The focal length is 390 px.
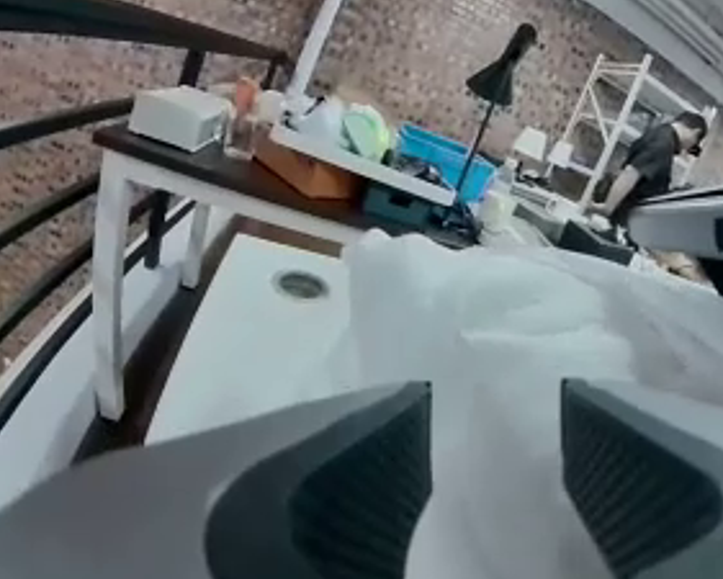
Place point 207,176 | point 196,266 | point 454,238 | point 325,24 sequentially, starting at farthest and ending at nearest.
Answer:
point 325,24, point 196,266, point 454,238, point 207,176

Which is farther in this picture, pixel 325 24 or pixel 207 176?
pixel 325 24

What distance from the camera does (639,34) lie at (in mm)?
2294

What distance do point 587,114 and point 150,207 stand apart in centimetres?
305.7

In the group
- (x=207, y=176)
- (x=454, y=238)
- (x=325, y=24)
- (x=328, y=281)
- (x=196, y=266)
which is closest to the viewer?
(x=328, y=281)

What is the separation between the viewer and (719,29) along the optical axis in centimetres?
212.2

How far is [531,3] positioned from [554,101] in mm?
838

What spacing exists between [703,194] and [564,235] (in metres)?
0.923

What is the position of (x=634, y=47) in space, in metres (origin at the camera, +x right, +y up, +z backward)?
(2.300, 2.075, -2.378)

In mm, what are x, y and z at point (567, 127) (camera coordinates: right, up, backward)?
(1688, 1336, -2742)

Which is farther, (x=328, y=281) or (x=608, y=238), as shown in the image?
(x=608, y=238)

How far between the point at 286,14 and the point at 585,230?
2.553 meters

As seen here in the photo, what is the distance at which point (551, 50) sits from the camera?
8.009 ft

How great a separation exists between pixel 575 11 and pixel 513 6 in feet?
1.883

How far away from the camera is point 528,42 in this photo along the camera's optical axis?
2.090ft

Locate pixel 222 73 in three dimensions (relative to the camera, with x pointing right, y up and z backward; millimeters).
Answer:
(-1060, 1448, -2541)

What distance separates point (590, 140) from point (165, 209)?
3153 millimetres

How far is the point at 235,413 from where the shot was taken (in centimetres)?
29.4

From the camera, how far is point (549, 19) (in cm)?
231.8

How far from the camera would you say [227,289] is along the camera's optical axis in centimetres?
41.3

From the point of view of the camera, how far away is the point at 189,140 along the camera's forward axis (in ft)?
2.411

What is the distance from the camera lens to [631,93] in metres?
2.029

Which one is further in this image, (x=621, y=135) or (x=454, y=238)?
(x=621, y=135)
